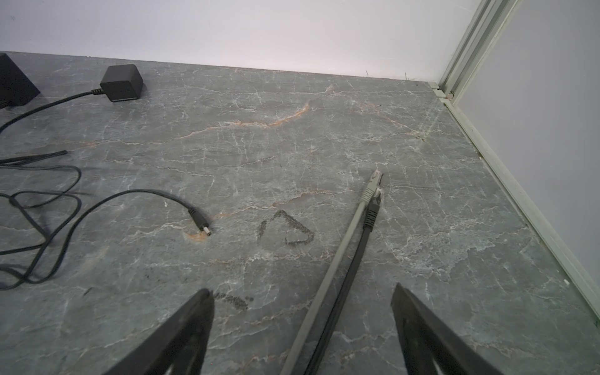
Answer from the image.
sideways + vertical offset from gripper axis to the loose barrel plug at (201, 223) In the gripper's own frame, pointing the fingers straight at the loose barrel plug at (201, 223) calls for a shift of 8.7 cm to the left and 2.7 cm down.
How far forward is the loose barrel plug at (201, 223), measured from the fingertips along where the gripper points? The loose barrel plug at (201, 223) is 8.7 cm ahead.
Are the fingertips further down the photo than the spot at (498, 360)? No.
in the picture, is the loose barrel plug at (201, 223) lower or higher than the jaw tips The loose barrel plug at (201, 223) is higher in the picture.
